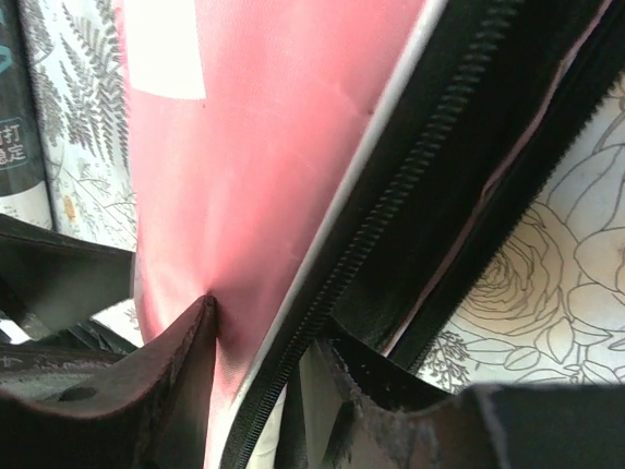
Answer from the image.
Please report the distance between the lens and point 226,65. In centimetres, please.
Roughly 11.7 cm
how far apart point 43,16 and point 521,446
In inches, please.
Roughly 13.2 in
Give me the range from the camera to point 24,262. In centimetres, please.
Roughly 18.8 cm
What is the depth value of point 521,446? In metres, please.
Roughly 0.033 m
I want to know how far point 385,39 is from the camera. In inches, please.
Roughly 3.5 in
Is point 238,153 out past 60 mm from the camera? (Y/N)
Y
